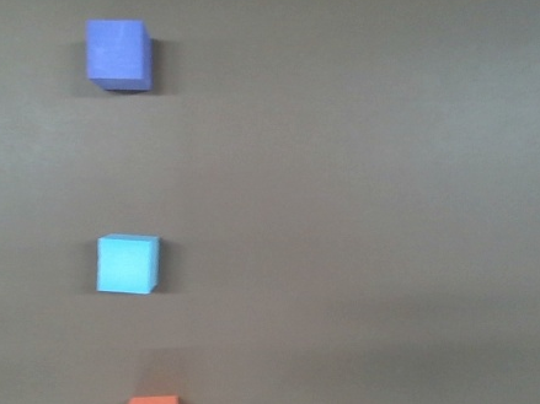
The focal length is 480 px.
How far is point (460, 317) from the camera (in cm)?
61.1
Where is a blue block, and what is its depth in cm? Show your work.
Pixel: (118, 43)
Edge pixels: (119, 20), (119, 90)
Apparent size = 90 − 20 = 70 px
True size ≈ 7.4 cm
Distance = focal length × true size ÷ apparent size = 480 × 7.4 ÷ 70 = 50.7 cm
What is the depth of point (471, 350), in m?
0.618
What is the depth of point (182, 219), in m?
0.595
